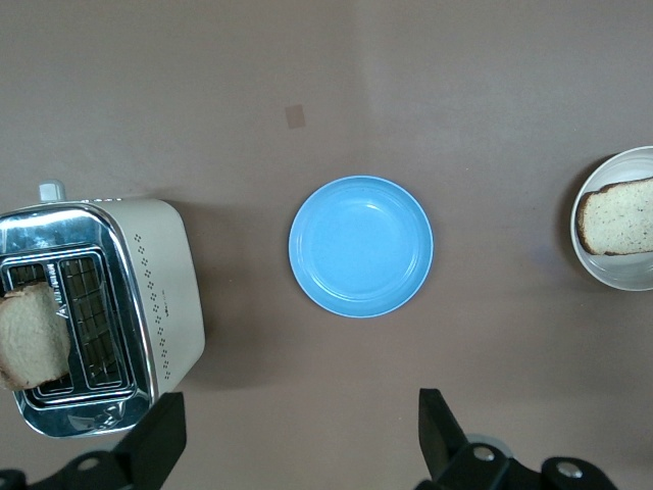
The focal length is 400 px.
Of the toaster and the blue plate seen at column 361, row 237, the object farther from the gripper's fingertips is the blue plate.
As the camera sees it, getting the toaster seen at column 114, row 259 to the bread slice seen at column 35, row 339 takes a move of 0.081 m left, 0.080 m down and 0.001 m forward.
